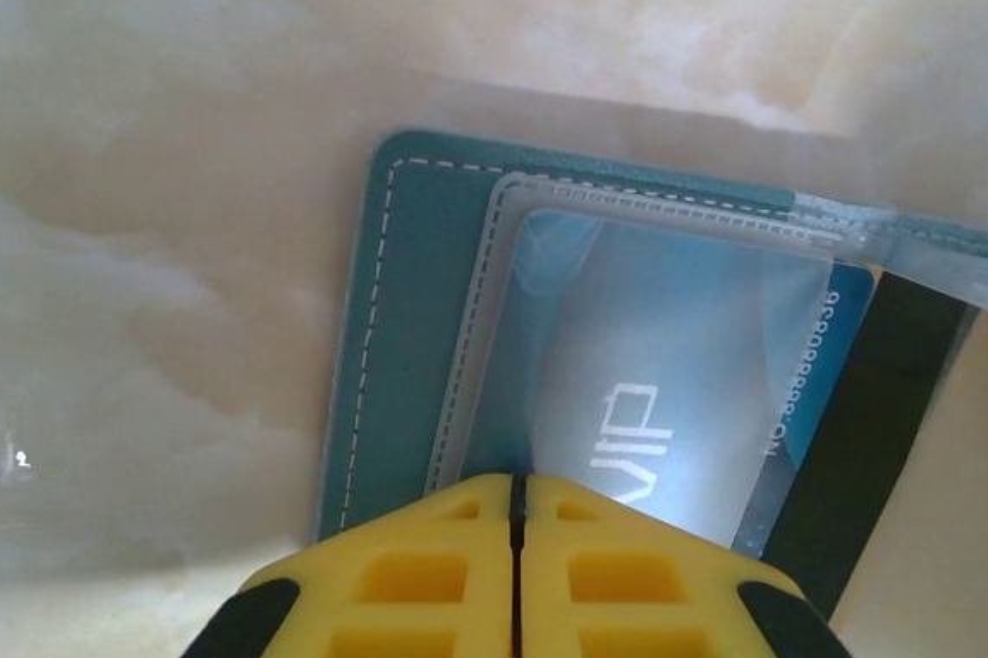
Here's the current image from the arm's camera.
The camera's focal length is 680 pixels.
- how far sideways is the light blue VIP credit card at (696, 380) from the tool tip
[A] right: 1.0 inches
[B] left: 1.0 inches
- A
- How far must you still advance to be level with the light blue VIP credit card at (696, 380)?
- 0.5 inches.
